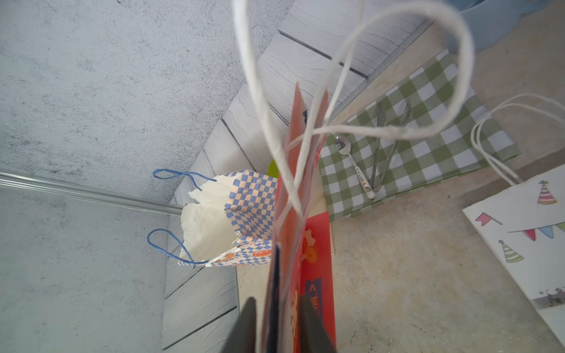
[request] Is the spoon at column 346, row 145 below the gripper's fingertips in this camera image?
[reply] no
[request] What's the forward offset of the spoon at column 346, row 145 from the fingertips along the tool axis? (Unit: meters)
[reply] 0.418 m
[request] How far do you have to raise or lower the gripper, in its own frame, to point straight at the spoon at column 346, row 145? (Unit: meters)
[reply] 0.042 m down
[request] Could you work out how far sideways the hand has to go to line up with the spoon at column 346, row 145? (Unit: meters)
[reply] 0.161 m to the right
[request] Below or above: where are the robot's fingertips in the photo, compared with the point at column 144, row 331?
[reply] above
